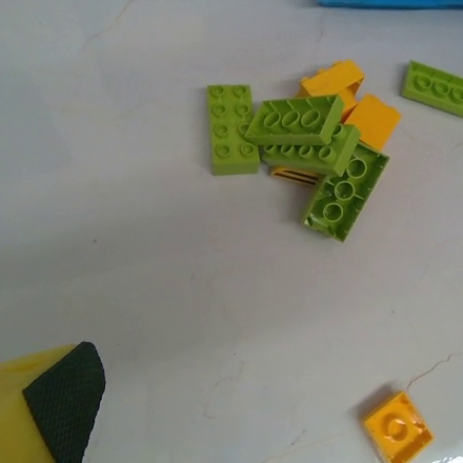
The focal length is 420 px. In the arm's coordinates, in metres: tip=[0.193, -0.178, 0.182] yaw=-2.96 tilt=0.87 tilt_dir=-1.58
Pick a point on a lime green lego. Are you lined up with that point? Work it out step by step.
Lime green lego: pixel (235, 155)
Spot straight below the gripper: (239, 378)
Error right in the picture ≈ -0.010 m
Error up in the picture ≈ 0.139 m
Picture right, in the arm's axes = (cos(yaw), sin(yaw)) = (cos(-2.96), sin(-2.96)) = (-0.984, -0.181)
Picture up, in the arm's axes = (-sin(yaw), cos(yaw)) = (0.181, -0.984)
Move = error right × picture right + error up × picture up = -0.010 × (-0.984, -0.181) + 0.139 × (0.181, -0.984) = (0.035, -0.135) m
Target = tip + move = (0.193, -0.178) + (0.035, -0.135) = (0.228, -0.313) m
Length of the move = √(0.035² + (-0.135)²) = 0.139 m
Lined up (within 0.02 m)? 0.139 ≥ 0.02, so no
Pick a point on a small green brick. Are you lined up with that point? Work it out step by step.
Small green brick: pixel (328, 160)
Spot straight below the gripper: (239, 378)
Error right in the picture ≈ 0.043 m
Error up in the picture ≈ 0.118 m
Picture right, in the arm's axes = (cos(yaw), sin(yaw)) = (cos(-2.96), sin(-2.96)) = (-0.984, -0.181)
Picture up, in the arm's axes = (-sin(yaw), cos(yaw)) = (0.181, -0.984)
Move = error right × picture right + error up × picture up = 0.043 × (-0.984, -0.181) + 0.118 × (0.181, -0.984) = (-0.021, -0.124) m
Target = tip + move = (0.193, -0.178) + (-0.021, -0.124) = (0.172, -0.302) m
Length of the move = √((-0.021)² + (-0.124)²) = 0.126 m
Lined up (within 0.02 m)? 0.126 ≥ 0.02, so no
